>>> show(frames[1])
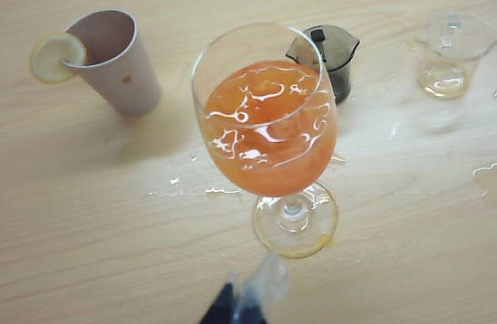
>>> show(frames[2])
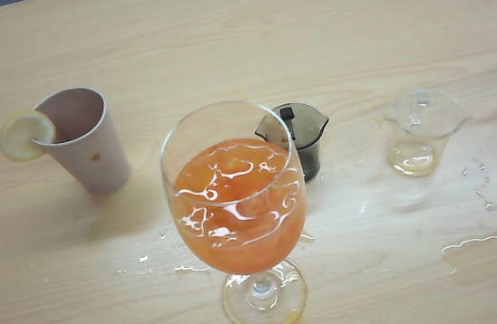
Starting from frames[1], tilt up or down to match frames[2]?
up
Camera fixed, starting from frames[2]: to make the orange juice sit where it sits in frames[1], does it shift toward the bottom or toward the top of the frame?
toward the top
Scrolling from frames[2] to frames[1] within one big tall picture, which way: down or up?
down
